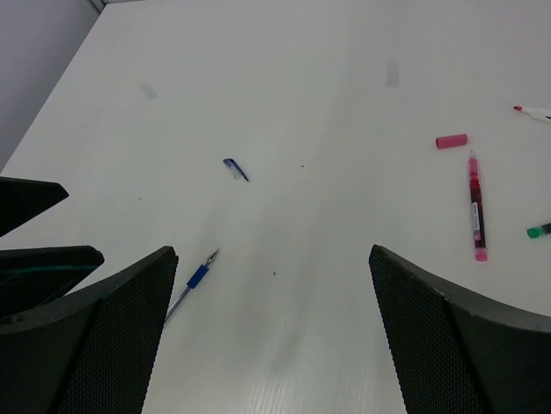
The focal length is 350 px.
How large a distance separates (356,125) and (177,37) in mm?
393

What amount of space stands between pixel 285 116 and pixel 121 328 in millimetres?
407

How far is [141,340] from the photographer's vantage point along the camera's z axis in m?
0.113

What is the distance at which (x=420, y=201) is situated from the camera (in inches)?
14.53

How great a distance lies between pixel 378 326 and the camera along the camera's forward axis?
328mm

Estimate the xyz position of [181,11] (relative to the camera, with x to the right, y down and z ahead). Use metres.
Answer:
(-0.179, -0.372, 0.652)

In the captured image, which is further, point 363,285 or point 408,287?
point 363,285

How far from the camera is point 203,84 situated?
0.544m

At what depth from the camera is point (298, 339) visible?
343 mm

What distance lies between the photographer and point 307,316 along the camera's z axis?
1.149ft

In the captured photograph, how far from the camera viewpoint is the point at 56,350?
2.78 inches

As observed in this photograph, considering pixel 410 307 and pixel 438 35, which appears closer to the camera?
pixel 410 307

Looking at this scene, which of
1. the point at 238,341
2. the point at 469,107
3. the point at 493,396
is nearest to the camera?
the point at 493,396

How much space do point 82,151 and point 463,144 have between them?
21.78 inches

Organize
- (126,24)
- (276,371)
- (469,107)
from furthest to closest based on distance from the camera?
(126,24) → (469,107) → (276,371)

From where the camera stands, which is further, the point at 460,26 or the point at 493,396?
the point at 460,26

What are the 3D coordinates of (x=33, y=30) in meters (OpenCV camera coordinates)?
(-0.474, -0.345, 0.666)

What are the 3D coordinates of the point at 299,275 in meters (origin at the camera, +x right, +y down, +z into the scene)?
(0.026, 0.073, 0.371)

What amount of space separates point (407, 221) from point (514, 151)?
137 millimetres

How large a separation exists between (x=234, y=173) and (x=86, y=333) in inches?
14.87

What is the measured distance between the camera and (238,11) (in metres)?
0.602

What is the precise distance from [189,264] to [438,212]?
0.939 feet

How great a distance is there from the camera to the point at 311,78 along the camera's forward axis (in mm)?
486
